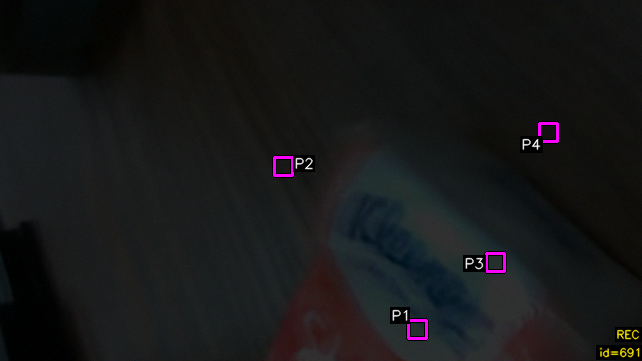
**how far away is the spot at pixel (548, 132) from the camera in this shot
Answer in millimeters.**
97

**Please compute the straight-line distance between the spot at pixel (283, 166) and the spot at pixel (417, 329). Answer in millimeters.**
78

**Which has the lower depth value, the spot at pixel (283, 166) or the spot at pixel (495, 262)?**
spot at pixel (495, 262)

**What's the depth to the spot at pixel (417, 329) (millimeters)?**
87

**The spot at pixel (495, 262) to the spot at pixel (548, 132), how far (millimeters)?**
30

